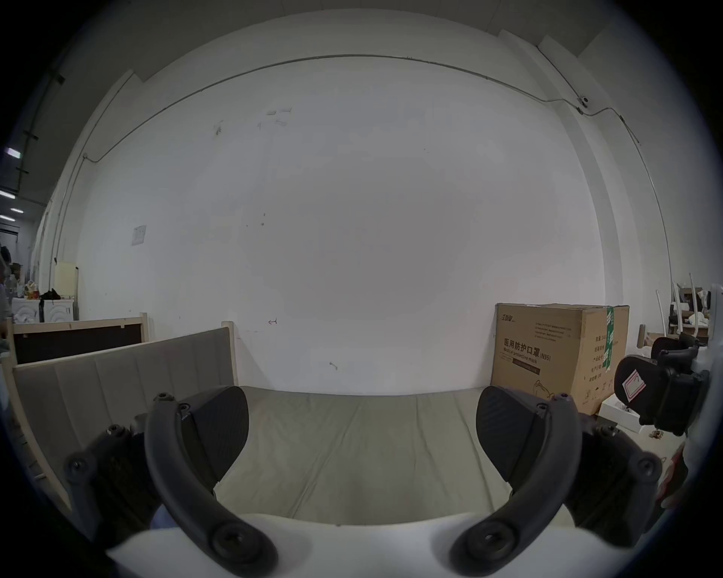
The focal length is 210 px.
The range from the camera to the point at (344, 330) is 108.9 cm.
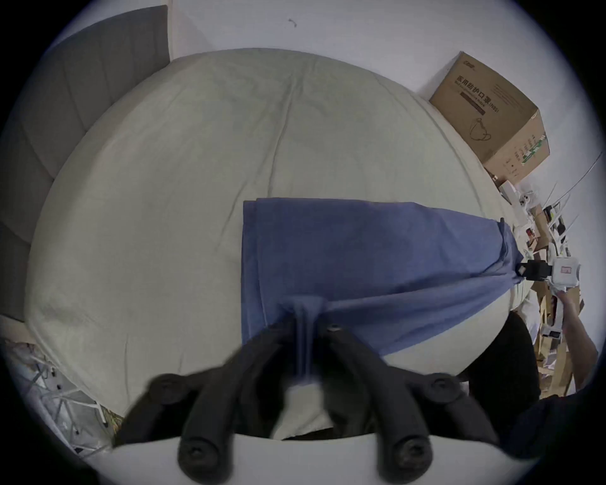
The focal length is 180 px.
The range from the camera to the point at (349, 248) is 16.3 cm.
